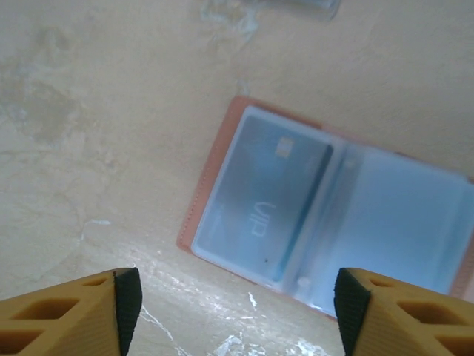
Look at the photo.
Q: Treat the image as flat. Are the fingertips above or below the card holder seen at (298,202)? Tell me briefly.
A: The fingertips appear below the card holder seen at (298,202) in the image.
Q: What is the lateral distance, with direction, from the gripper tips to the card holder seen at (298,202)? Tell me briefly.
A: Should be 35 millimeters to the right.
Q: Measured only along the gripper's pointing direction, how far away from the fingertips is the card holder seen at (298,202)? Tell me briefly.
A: Estimated 76 millimeters.
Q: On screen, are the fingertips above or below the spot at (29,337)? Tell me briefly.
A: In the picture, the fingertips are above the spot at (29,337).
